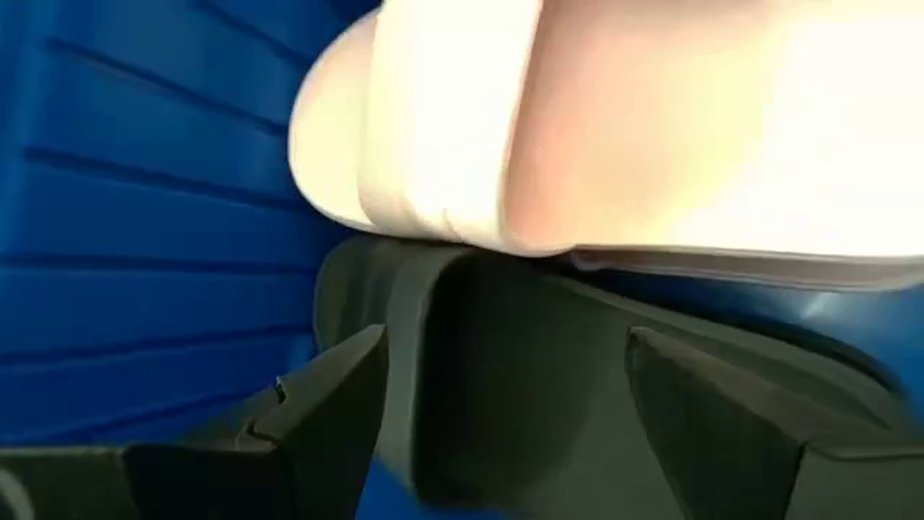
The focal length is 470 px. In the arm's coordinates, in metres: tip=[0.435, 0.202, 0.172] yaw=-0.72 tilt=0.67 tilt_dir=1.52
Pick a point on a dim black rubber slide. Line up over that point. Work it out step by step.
Dim black rubber slide: pixel (504, 360)
Where the gripper would land: (597, 342)
Error right in the image ≈ -0.040 m
Error up in the image ≈ -0.008 m
Image right, in the arm's axes = (cos(yaw), sin(yaw)) = (cos(-0.72), sin(-0.72)) = (0.752, -0.659)
Image up, in the arm's axes = (-sin(yaw), cos(yaw)) = (0.659, 0.752)
Move = error right × image right + error up × image up = -0.040 × (0.752, -0.659) + (-0.008) × (0.659, 0.752) = (-0.035, 0.020) m
Goal = tip + move = (0.435, 0.202) + (-0.035, 0.020) = (0.400, 0.222) m
Length of the move = √((-0.035)² + 0.020²) = 0.040 m
Lined up before the move (within 0.02 m)? 0.040 ≥ 0.02, so no
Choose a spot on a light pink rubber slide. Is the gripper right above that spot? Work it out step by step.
Light pink rubber slide: pixel (607, 117)
Where the gripper would land: (597, 342)
Error right in the image ≈ 0.020 m
Error up in the image ≈ 0.067 m
Image right, in the arm's axes = (cos(yaw), sin(yaw)) = (cos(-0.72), sin(-0.72)) = (0.752, -0.659)
Image up, in the arm's axes = (-sin(yaw), cos(yaw)) = (0.659, 0.752)
Move = error right × image right + error up × image up = 0.020 × (0.752, -0.659) + 0.067 × (0.659, 0.752) = (0.059, 0.037) m
Goal = tip + move = (0.435, 0.202) + (0.059, 0.037) = (0.494, 0.239) m
Length of the move = √(0.059² + 0.037²) = 0.070 m
Lined up (within 0.02 m)? 0.070 ≥ 0.02, so no
